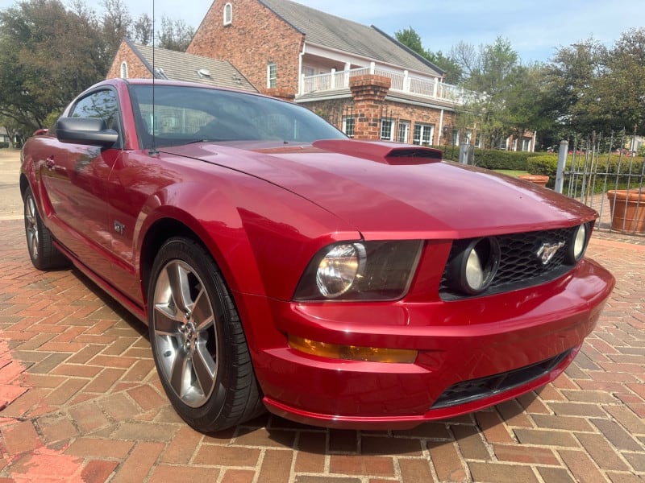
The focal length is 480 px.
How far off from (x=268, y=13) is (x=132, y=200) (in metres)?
26.6

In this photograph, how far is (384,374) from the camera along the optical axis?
4.80 ft

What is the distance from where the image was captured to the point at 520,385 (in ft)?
5.92

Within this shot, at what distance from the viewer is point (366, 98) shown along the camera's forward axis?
11.5 metres

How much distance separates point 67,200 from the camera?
3.24 metres

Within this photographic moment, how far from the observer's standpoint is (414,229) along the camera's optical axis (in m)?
1.49

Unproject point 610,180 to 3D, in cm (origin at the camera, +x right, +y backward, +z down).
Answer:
(982, -1623, -207)

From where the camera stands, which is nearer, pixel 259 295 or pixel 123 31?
pixel 259 295

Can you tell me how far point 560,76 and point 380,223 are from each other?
114ft

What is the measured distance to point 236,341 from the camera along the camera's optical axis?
1.66m

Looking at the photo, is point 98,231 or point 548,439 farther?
point 98,231

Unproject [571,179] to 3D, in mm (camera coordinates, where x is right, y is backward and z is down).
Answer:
(4452, -8531, -1104)

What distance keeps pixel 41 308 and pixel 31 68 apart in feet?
145

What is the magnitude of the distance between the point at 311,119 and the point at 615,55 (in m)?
32.1

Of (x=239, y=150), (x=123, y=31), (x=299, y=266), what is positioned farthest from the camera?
(x=123, y=31)

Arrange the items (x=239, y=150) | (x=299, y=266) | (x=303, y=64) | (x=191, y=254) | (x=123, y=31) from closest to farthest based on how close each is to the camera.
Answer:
(x=299, y=266) < (x=191, y=254) < (x=239, y=150) < (x=303, y=64) < (x=123, y=31)

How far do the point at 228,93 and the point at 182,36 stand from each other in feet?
178

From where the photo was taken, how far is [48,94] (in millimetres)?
39812

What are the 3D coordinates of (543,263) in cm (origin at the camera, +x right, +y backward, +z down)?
(87, -188, 9)

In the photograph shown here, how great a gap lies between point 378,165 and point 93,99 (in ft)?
7.99

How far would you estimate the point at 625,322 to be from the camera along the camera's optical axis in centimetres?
360

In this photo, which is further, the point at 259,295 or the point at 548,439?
the point at 548,439

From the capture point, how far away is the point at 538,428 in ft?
7.03
